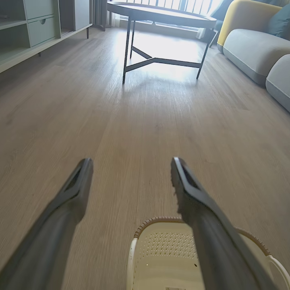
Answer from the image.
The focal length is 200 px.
Is it the case that the teal cushion at pixel (286,18) is closer to the camera than the round table at pixel (159,11)? Write 1 for yes and 0 for no.
0

Estimate the distance that separates the round table at pixel (159,11) and the teal cushion at pixel (286,18).
1.658m

Guess how far the spot at (141,151) is from the lens.
0.853m

For this image, determine the depth of the spot at (46,143).
0.807m

Which is closer: the spot at (231,58), the spot at (97,147)?
the spot at (97,147)

How far does the camera sit from the spot at (15,91)?
1.103m

